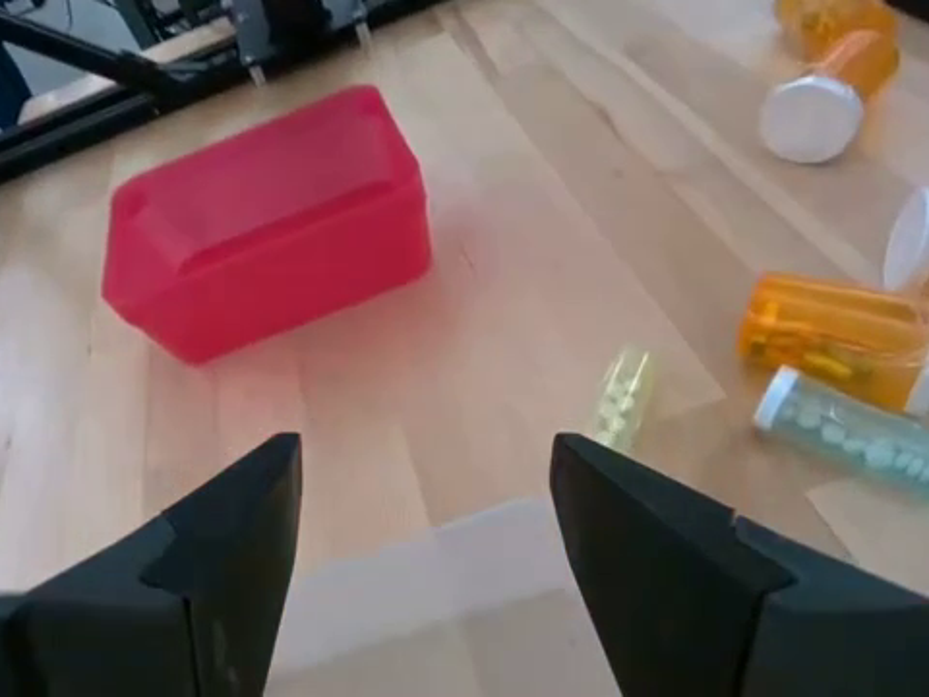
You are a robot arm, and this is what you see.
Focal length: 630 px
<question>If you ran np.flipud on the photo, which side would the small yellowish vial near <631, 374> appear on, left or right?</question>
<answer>Right.</answer>
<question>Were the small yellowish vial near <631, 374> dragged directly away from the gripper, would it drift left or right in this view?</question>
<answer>Right.</answer>
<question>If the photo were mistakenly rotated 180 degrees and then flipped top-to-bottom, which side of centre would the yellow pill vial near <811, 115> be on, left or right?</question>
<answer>Left.</answer>
